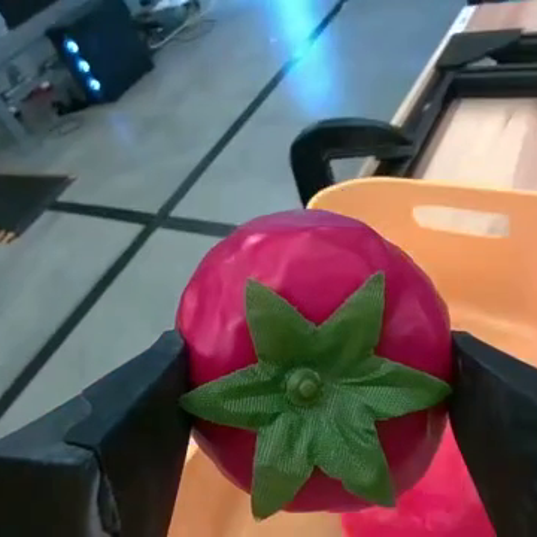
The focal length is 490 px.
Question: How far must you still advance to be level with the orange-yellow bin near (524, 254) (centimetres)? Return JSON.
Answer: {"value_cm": 11.9}

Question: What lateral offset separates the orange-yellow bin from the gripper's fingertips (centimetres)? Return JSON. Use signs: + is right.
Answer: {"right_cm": 10.7}

